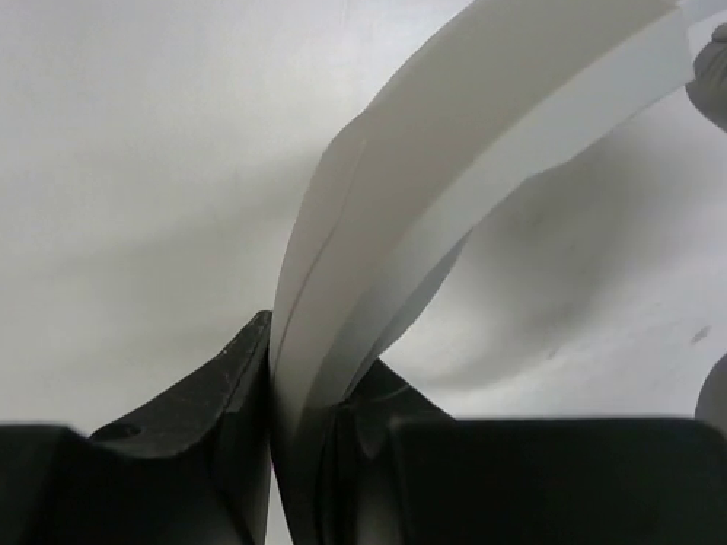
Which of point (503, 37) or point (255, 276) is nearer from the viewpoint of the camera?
point (503, 37)

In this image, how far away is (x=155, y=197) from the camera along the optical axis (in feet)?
0.818

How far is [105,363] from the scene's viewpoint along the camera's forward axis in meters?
0.260

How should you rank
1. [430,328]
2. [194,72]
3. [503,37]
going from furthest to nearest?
[430,328]
[194,72]
[503,37]

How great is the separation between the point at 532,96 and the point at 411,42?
0.198 m

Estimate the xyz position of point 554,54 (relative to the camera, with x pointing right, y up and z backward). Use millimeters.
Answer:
(24, 27, -72)

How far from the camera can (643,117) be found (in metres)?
0.269

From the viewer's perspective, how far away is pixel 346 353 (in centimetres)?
8.2

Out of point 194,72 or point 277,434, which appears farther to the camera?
point 194,72

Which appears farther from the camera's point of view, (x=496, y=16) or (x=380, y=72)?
(x=380, y=72)

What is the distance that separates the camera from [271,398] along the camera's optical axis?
0.102 metres

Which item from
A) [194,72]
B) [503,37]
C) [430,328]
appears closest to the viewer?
[503,37]

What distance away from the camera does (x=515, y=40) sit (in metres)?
0.079

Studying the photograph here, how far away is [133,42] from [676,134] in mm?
251

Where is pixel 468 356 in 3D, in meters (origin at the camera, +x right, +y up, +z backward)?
(0.051, -0.041, -0.280)

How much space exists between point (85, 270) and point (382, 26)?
171 millimetres

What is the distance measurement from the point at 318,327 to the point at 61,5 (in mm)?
224

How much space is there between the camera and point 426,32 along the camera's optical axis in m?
0.251

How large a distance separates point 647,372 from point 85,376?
0.904 feet

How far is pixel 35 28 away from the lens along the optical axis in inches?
9.09

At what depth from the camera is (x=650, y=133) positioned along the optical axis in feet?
0.888

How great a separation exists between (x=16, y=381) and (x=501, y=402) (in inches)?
9.14

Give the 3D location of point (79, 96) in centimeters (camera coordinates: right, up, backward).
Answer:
(-12.3, 7.6, -23.8)
